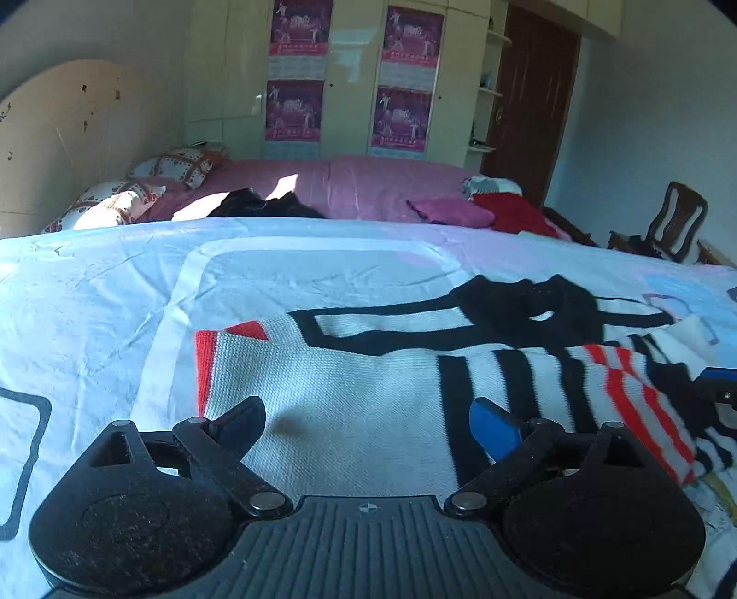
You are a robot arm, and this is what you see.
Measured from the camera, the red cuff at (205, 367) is fifteen centimetres away.
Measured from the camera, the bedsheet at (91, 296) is twenty-two centimetres away.
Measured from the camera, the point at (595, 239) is two hundred sixty-four centimetres away.
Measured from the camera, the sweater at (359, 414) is sixteen centimetres away.
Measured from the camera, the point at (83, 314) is twenty centimetres away.
